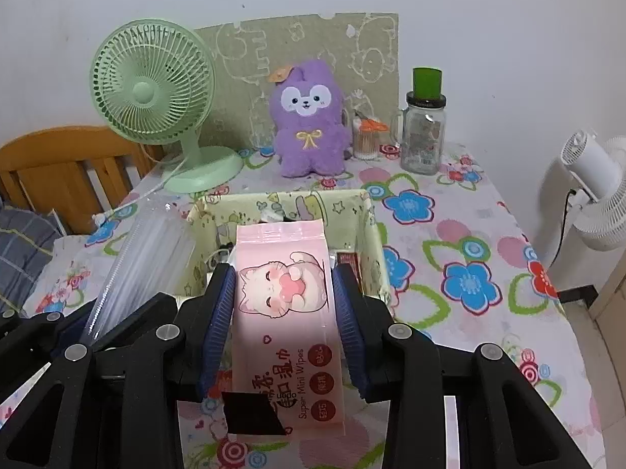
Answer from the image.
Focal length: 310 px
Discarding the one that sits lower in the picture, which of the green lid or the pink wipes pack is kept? The green lid.
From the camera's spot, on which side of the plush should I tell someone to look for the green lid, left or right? Right.
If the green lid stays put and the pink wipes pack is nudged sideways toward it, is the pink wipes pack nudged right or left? Right.
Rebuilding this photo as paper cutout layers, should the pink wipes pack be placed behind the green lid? No.
